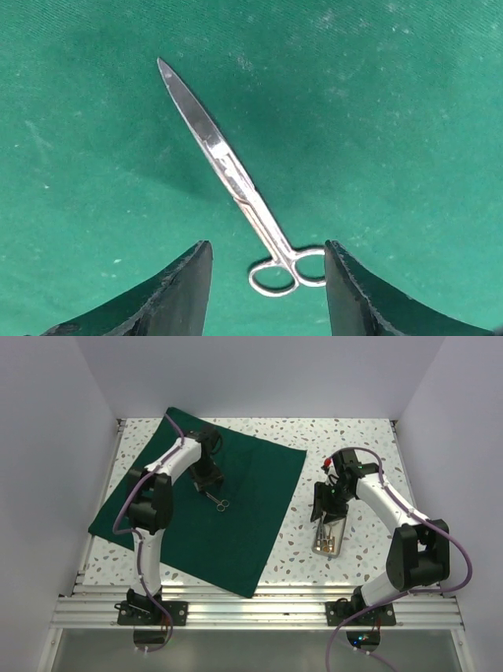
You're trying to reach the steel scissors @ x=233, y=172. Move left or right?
Left

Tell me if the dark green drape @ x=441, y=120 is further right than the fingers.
Yep

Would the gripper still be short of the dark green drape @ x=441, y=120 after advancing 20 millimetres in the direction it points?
Yep

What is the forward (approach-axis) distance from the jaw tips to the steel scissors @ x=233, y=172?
25 millimetres

